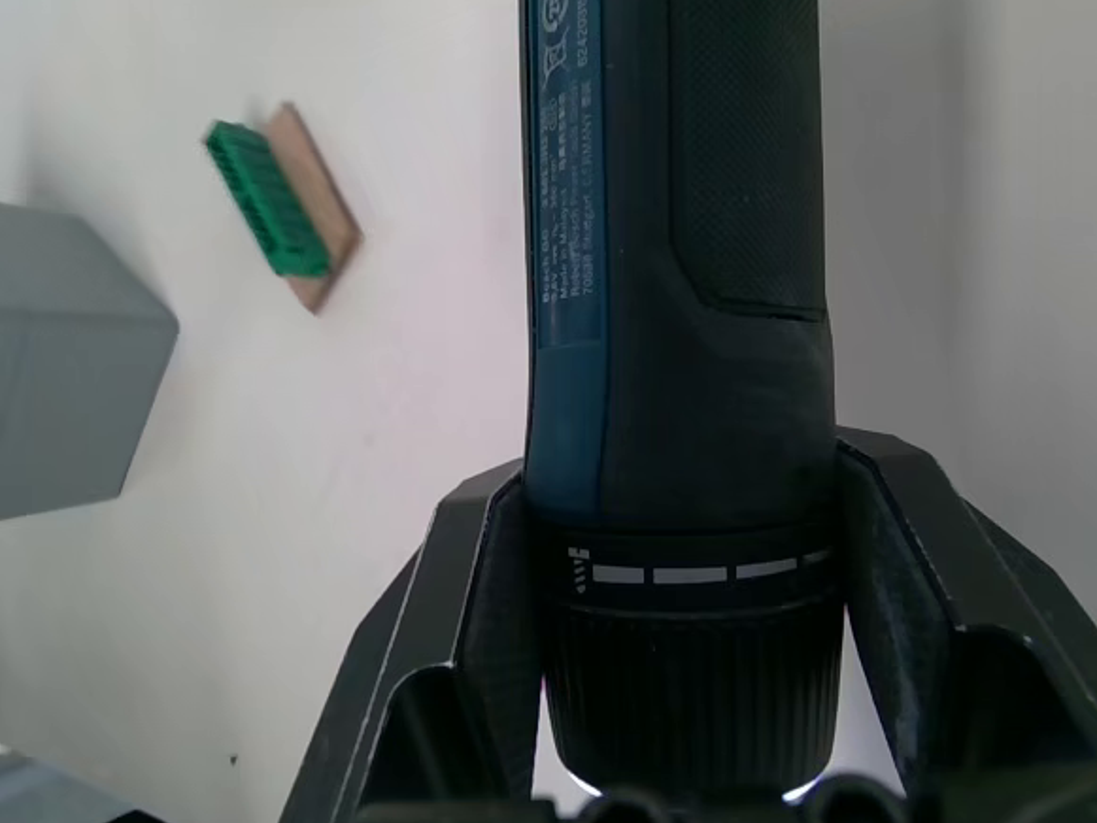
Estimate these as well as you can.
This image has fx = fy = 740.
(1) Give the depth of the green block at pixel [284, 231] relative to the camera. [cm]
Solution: ~17.4 cm
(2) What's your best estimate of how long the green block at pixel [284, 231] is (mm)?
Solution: ~42 mm
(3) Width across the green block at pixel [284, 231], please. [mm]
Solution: ~13 mm
